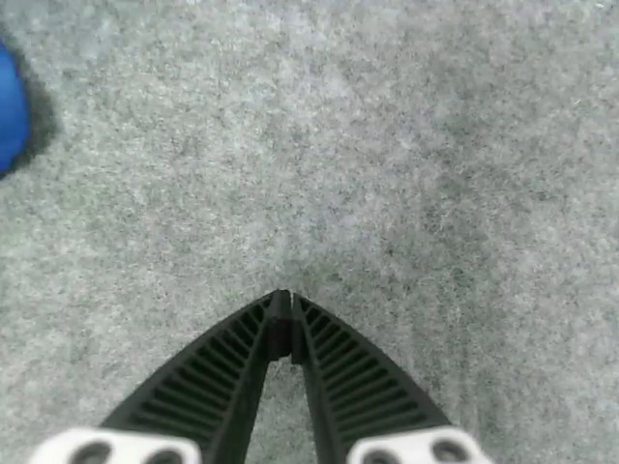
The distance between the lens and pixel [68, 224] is 14.2cm.
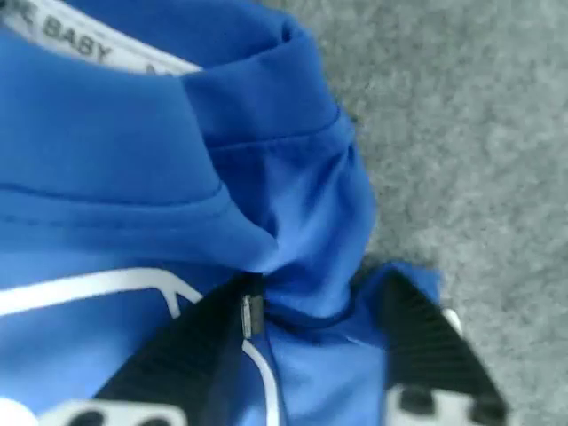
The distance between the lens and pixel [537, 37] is 9.4cm.
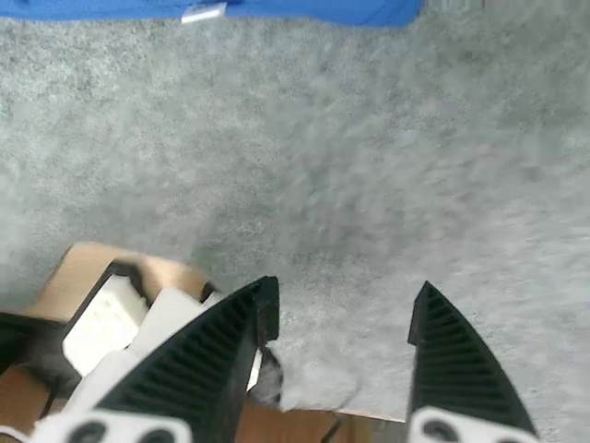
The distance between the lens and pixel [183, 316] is 21.5cm.
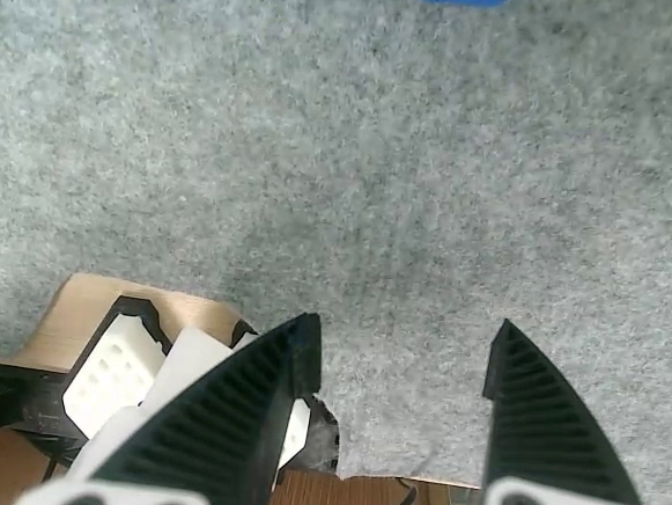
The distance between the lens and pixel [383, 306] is 21.5cm.
